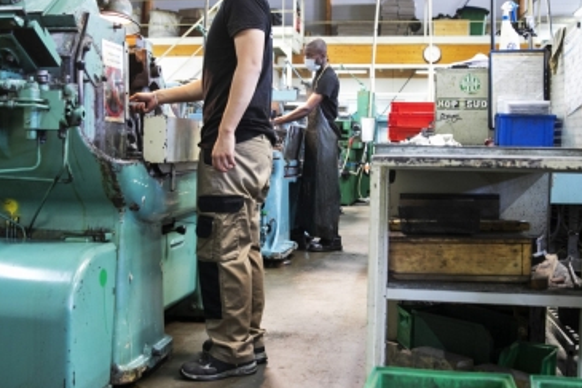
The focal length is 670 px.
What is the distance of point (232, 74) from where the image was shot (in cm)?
226

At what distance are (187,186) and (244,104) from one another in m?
0.72

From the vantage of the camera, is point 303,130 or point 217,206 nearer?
point 217,206

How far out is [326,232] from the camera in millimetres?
4902

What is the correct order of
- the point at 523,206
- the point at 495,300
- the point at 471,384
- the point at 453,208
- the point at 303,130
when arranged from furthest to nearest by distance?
the point at 303,130
the point at 523,206
the point at 453,208
the point at 495,300
the point at 471,384

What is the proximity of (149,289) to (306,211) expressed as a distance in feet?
8.62

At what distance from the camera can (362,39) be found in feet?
34.4

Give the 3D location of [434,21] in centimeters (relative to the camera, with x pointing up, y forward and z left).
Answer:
(265, 1043, -221)

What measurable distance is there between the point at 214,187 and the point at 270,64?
50cm

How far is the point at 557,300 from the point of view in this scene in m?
1.80

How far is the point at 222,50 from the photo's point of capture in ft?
7.46

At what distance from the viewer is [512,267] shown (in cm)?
191

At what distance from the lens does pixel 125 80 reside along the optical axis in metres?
2.33

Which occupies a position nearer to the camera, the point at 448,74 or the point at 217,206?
the point at 217,206

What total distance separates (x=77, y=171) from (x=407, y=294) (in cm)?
106

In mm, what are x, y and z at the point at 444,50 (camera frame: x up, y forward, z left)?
(2147, 10131, -2290)

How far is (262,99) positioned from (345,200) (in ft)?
21.0

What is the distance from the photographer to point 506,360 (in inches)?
86.4

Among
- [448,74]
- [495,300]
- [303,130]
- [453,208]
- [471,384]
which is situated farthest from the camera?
[303,130]

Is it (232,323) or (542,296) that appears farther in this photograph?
(232,323)

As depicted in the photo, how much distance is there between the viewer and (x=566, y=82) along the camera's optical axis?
2481 mm

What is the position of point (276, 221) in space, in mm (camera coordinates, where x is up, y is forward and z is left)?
(-179, 4398, 95)

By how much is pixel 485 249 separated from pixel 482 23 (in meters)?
9.45
